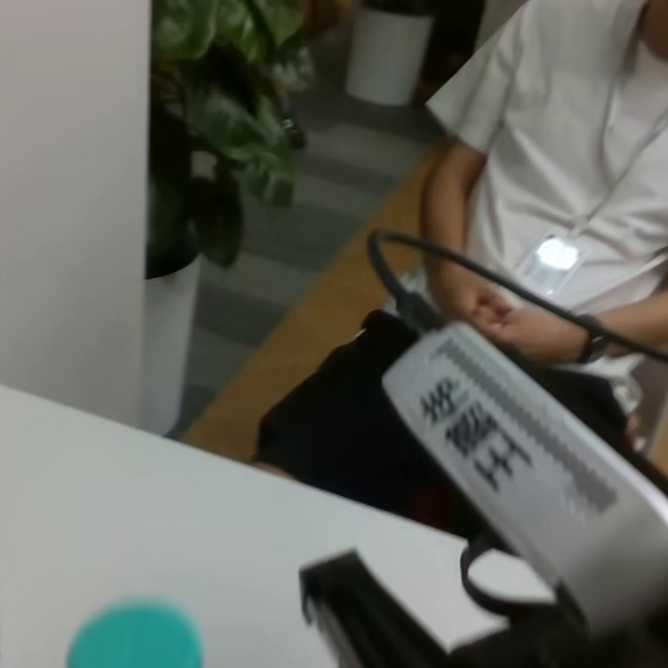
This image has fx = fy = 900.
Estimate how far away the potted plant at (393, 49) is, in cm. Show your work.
True span ≈ 34.0 cm
Opposite edges: (351, 44), (425, 54)
Span in pixels = √((425 − 351)² + (54 − 44)²) = 75 px
Distance = focal length × true span / span in pixels = 900 × 34.0 / 75 = 408.0 cm
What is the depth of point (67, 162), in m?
0.866
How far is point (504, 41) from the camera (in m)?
1.398
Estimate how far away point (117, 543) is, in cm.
61.1
